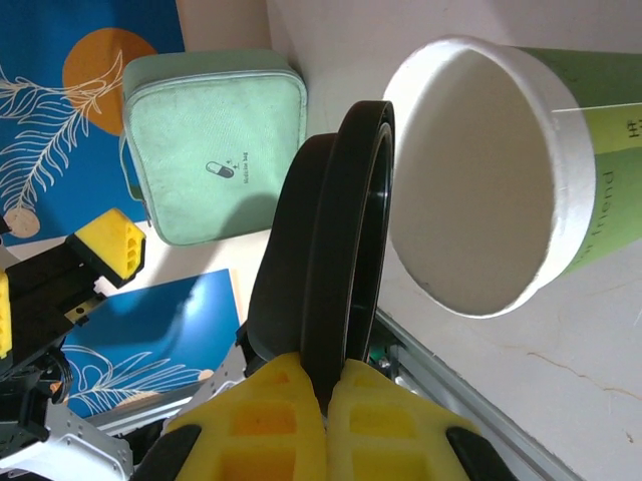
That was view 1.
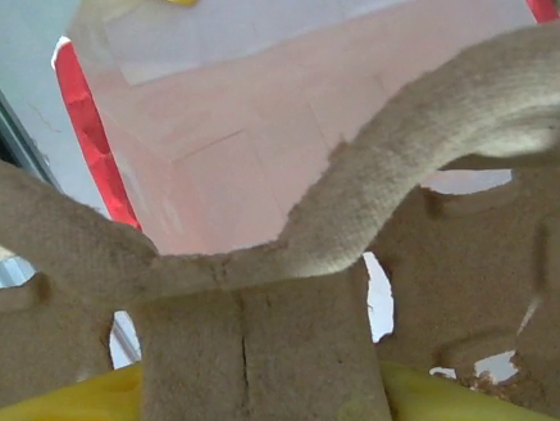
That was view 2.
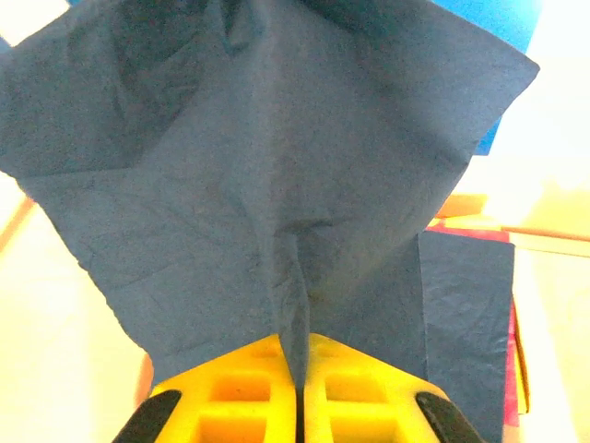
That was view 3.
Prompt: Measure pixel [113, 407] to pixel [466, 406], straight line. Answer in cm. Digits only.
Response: 42.4

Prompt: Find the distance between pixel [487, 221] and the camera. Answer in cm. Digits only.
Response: 42.3

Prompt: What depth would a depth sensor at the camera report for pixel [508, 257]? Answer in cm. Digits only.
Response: 38.9

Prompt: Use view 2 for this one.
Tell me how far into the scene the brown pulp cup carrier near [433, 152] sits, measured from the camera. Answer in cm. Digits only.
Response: 6.7

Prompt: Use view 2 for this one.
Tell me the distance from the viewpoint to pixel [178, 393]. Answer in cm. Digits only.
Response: 6.5

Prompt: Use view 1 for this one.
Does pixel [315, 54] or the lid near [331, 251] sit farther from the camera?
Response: pixel [315, 54]

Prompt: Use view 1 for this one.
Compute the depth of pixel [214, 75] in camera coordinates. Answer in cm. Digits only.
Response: 45.5

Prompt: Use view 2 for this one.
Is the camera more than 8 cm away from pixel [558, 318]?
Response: Yes.

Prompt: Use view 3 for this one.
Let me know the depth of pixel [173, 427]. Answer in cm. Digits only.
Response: 5.4

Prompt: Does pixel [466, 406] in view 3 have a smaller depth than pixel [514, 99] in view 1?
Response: No.

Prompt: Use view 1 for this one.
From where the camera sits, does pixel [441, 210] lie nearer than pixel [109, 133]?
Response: Yes.

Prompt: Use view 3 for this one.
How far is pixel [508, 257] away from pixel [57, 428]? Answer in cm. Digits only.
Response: 59.5

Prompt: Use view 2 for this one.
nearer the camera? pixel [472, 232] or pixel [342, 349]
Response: pixel [342, 349]

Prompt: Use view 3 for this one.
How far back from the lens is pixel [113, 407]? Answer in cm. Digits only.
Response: 46.8

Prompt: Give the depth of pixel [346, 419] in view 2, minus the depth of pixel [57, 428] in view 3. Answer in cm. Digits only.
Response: -40.6

